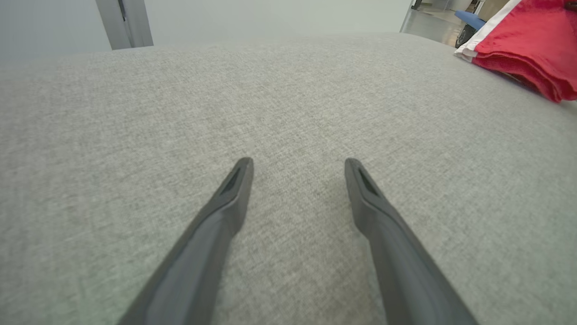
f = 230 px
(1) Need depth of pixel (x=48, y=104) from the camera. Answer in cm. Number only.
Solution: 12
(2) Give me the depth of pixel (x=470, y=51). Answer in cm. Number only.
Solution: 30
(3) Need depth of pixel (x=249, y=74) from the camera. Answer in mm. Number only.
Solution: 168
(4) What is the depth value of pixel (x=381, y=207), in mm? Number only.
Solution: 78
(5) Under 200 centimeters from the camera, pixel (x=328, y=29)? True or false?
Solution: true
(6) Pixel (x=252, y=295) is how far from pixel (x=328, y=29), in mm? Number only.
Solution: 793
